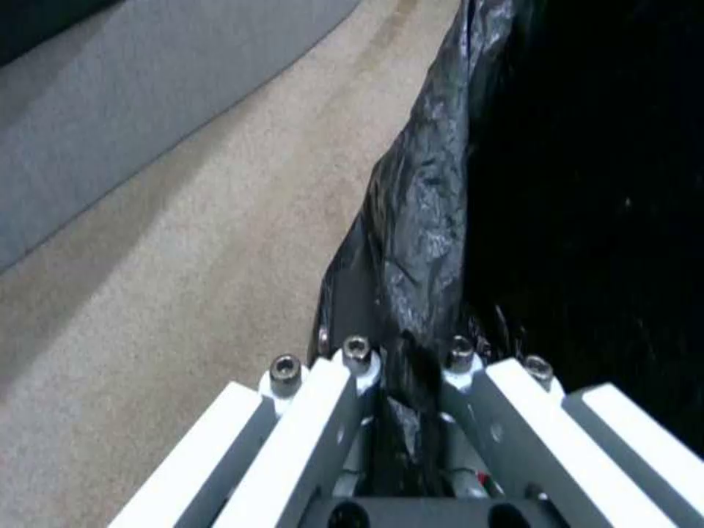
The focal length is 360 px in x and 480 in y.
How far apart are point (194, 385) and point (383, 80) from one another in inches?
21.87

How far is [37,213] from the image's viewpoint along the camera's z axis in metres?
0.434

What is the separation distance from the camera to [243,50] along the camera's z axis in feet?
1.942

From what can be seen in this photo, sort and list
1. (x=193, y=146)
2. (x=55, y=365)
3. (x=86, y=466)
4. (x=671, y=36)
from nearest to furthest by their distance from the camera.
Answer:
(x=671, y=36)
(x=86, y=466)
(x=55, y=365)
(x=193, y=146)

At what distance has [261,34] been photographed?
2.001 feet

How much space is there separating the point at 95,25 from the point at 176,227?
0.196 metres

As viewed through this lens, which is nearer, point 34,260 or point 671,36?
point 671,36

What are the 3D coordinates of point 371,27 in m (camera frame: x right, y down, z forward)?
(0.045, -0.406, 0.818)

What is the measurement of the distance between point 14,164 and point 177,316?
0.695 ft

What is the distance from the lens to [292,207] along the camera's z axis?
0.537 metres

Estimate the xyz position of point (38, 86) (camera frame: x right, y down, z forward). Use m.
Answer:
(-0.335, -0.142, 0.378)

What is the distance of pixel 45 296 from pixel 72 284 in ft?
0.094

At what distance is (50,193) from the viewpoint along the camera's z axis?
0.437 meters

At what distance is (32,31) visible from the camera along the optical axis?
0.345 metres

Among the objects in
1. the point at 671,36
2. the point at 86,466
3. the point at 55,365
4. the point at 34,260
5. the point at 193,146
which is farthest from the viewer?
the point at 193,146

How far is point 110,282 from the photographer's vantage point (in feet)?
1.460

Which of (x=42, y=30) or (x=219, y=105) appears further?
(x=219, y=105)

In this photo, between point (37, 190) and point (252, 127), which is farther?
point (252, 127)

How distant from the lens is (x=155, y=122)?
51.5 centimetres

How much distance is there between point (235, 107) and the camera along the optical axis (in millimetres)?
628

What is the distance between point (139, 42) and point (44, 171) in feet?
0.535

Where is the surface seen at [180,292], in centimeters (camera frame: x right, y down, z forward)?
(-21.6, 2.8, 45.0)

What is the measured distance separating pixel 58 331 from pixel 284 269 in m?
0.265
